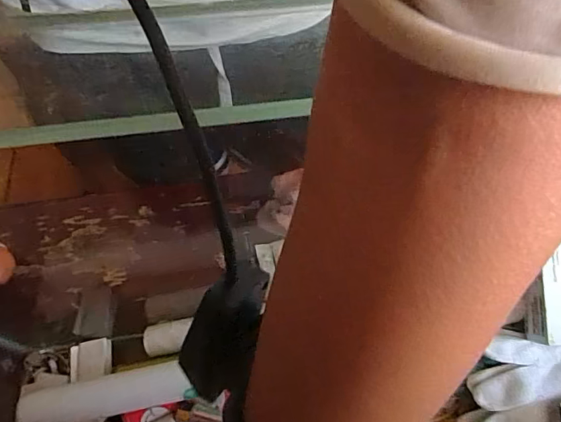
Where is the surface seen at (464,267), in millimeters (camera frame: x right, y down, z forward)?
(42, 13, 90)

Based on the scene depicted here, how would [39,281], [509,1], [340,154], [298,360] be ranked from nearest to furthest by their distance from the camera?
[509,1], [340,154], [298,360], [39,281]

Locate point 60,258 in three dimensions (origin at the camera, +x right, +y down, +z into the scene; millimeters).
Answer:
(-271, 63, 577)

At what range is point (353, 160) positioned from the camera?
0.114 m

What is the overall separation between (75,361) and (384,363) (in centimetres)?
45.9

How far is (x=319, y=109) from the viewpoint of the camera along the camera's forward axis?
0.131 m

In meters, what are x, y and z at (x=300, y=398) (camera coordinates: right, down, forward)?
(0.007, 0.067, 0.145)

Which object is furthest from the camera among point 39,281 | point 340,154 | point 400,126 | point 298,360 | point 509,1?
point 39,281

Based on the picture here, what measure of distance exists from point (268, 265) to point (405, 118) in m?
0.447

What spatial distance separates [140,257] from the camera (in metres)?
0.568

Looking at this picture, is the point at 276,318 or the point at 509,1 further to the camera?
the point at 276,318

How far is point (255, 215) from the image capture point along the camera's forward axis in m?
0.571

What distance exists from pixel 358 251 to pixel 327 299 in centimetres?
2.5

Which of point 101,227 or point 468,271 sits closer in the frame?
point 468,271

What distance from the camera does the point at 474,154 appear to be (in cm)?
8.6

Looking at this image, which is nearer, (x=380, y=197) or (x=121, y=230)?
(x=380, y=197)

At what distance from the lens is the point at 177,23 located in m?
0.439

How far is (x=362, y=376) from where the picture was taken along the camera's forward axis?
118mm

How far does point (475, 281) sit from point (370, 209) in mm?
32

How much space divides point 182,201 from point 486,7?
558mm

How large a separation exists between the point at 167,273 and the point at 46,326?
0.138 metres

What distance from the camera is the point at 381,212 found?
0.105m

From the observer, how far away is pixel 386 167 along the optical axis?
102mm
